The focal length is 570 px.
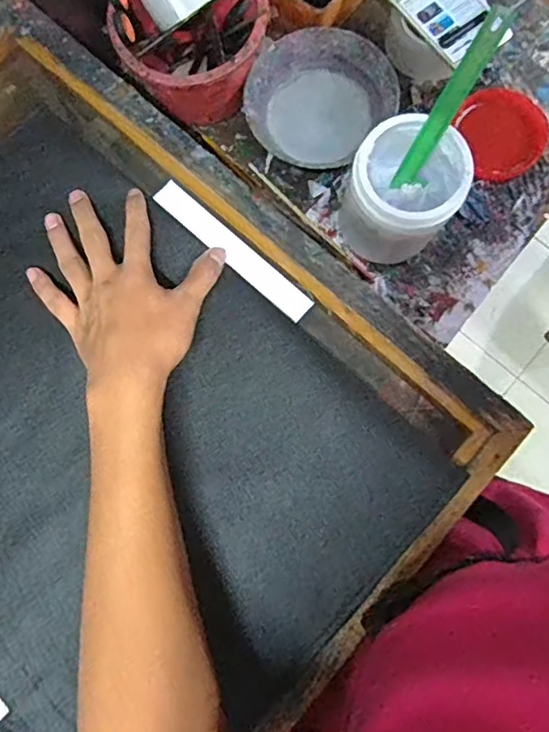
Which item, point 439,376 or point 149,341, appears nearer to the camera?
point 149,341

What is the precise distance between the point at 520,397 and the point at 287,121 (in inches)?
40.39

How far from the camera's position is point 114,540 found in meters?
0.337

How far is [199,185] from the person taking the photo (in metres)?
0.470

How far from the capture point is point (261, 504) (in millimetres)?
438

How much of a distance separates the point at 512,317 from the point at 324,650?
1142mm

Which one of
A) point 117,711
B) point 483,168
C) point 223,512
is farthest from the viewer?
point 483,168

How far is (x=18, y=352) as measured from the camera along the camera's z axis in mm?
450

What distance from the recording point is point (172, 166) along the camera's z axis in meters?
0.469

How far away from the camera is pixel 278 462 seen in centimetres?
44.2

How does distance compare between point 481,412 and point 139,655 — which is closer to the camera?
point 139,655

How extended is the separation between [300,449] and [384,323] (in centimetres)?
12.1

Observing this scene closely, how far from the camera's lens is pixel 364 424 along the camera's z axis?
44.7 cm

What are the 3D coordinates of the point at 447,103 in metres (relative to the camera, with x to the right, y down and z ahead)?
(0.144, -0.219, 0.460)

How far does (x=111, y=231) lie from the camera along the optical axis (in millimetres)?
454

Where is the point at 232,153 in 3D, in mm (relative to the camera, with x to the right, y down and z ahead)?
(-48, -243, 624)

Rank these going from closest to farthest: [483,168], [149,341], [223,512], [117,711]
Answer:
[117,711] < [149,341] < [223,512] < [483,168]

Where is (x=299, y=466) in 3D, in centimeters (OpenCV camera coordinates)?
(1.8, 7.5, 44.3)

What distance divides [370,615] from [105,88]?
1.572 feet

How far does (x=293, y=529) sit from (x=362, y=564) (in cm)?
5.5

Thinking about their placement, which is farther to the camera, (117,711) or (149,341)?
(149,341)

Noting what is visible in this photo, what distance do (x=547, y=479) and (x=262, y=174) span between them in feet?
3.543

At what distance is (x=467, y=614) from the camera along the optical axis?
33.2cm
